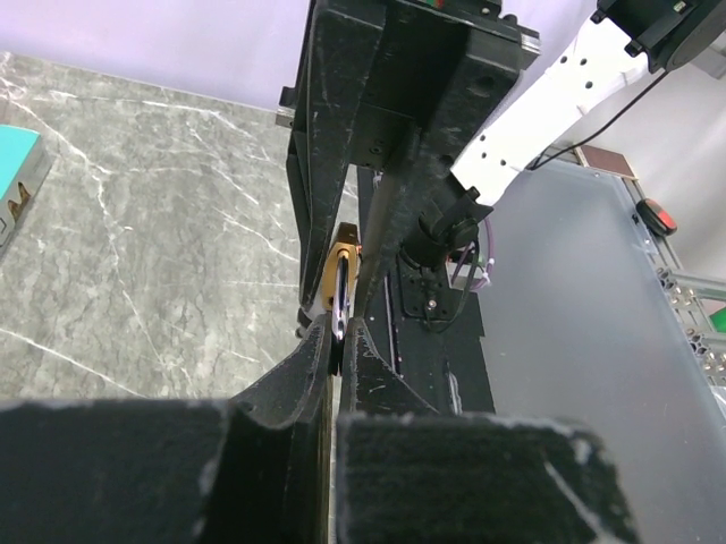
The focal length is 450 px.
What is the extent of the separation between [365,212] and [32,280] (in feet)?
1.307

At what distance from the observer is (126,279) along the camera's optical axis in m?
0.469

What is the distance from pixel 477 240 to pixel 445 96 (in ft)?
1.375

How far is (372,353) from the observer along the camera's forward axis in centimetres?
10.8

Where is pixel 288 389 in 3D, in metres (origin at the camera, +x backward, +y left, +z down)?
(-0.085, 0.014, 0.022)

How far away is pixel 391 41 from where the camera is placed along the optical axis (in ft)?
0.487

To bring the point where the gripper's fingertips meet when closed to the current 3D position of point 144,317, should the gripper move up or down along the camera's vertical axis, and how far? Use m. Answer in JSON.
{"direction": "down", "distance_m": 0.027}

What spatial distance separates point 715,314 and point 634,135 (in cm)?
40.2

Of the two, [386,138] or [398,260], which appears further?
[398,260]

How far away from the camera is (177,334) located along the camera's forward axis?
45.5cm

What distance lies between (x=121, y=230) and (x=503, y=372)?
48.1 cm

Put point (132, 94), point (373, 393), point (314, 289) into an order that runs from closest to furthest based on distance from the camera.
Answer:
point (373, 393) < point (314, 289) < point (132, 94)

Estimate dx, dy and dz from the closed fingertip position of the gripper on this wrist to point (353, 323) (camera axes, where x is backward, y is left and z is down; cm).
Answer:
(1.6, -0.3, -0.3)

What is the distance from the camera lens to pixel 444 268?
595 millimetres

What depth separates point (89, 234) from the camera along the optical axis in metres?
0.484

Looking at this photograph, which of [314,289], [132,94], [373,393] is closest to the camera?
[373,393]

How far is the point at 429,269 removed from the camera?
0.587 m

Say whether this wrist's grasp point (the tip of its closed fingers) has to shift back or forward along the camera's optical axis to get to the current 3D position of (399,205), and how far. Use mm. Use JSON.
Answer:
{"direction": "forward", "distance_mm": 29}

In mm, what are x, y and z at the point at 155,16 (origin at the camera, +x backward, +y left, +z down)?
(-602, 282, -355)

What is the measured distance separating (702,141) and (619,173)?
0.608ft

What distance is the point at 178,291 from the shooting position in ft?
1.576

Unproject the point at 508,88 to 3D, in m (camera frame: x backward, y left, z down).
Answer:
(-0.145, -0.048, -0.061)

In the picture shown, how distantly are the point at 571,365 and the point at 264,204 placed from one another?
460mm

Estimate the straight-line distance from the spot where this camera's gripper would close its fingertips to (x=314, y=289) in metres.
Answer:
0.048

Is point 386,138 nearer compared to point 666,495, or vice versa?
point 386,138

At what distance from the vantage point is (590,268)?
71.6 centimetres

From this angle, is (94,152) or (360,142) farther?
(94,152)
